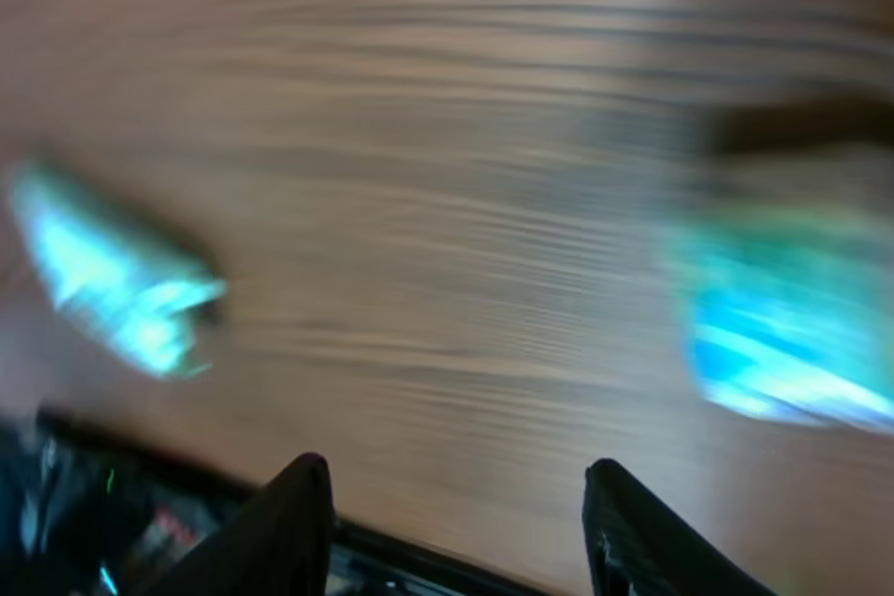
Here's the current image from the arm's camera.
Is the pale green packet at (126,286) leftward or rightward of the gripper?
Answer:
Looks like left.
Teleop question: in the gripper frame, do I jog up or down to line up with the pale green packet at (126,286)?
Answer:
Shift down.
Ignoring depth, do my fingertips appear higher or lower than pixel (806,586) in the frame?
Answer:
In the frame, the fingertips appear higher than pixel (806,586).
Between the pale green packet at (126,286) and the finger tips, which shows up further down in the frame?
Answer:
The finger tips are further down in the frame.
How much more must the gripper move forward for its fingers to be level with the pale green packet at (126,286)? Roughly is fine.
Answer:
I'd say 18 centimeters.
